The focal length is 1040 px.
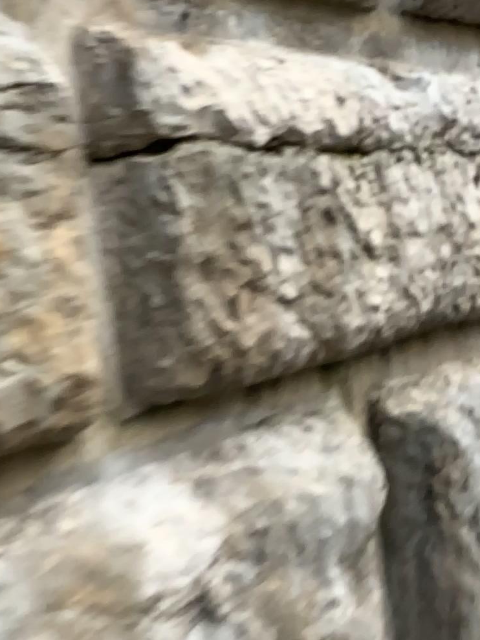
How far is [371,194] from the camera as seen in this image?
120cm

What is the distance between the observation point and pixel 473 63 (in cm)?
157

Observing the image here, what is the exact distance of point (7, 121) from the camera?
0.79 meters

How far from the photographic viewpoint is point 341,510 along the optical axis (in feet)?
3.74

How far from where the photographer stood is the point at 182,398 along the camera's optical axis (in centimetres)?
102

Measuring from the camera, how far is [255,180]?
3.40 ft

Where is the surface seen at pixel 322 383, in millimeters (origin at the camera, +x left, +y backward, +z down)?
(-98, -1241, 75)

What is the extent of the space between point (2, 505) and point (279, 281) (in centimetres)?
37

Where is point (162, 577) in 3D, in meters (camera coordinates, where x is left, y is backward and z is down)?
(0.07, -0.90, 0.22)

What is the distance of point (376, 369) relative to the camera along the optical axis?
1.33m

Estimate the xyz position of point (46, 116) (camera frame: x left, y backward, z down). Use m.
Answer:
(0.16, -0.84, -0.16)

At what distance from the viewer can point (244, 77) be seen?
1.04 m

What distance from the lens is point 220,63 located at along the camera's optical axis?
1037 millimetres

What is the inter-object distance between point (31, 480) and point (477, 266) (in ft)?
2.47
